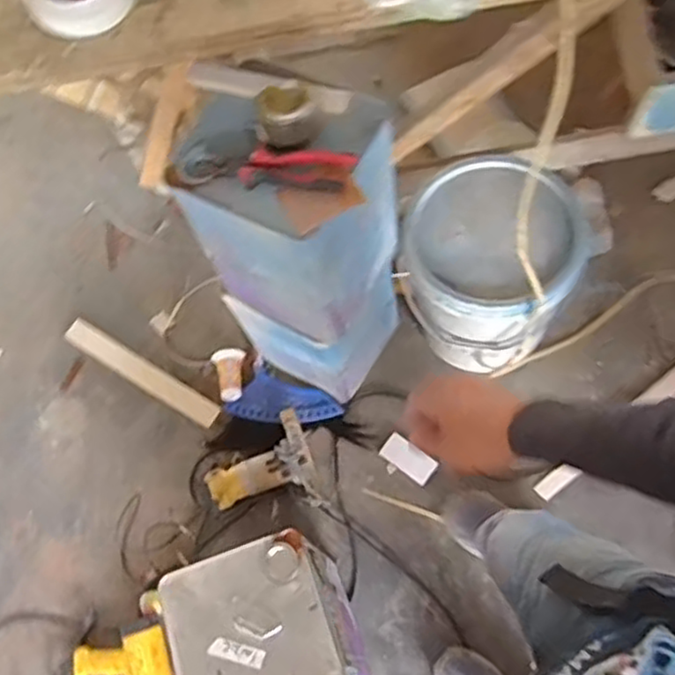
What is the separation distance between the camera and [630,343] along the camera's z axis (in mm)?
1427

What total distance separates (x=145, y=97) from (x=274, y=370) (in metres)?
0.589

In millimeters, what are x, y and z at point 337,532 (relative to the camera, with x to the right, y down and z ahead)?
(1, 378, 1373)

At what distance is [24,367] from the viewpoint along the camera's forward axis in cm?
160.2

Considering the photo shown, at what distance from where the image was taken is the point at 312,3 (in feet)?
2.596

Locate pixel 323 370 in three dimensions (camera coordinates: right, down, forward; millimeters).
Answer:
(-26, 62, 1341)

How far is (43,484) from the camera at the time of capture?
4.940 ft

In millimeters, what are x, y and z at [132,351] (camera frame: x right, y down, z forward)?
(-450, 30, 1560)

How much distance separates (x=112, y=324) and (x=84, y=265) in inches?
6.22

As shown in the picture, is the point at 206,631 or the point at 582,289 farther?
the point at 582,289

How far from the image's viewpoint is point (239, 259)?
1.026 metres

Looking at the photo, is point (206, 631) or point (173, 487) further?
point (173, 487)

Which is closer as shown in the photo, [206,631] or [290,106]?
[290,106]

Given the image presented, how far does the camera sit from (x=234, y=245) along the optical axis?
38.76 inches

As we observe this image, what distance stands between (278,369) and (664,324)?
31.01 inches

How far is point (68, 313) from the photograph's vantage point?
1.655 metres

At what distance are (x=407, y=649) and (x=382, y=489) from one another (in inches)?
11.43

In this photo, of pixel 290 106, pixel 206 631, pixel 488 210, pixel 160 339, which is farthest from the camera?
pixel 160 339

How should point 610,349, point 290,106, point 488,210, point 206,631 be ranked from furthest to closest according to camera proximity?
point 610,349, point 488,210, point 206,631, point 290,106

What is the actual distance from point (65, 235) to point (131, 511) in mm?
700

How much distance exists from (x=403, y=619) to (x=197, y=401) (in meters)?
0.598

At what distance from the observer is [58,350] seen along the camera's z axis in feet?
5.318

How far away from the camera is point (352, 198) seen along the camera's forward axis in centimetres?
88.7
